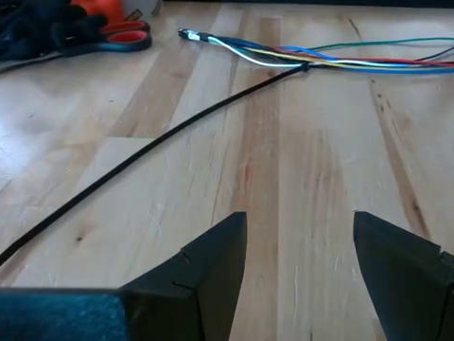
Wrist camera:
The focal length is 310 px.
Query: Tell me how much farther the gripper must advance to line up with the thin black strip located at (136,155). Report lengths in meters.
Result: 0.110 m or so.
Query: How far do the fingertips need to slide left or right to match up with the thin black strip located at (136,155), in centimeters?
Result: 10.5 cm left, more or less.
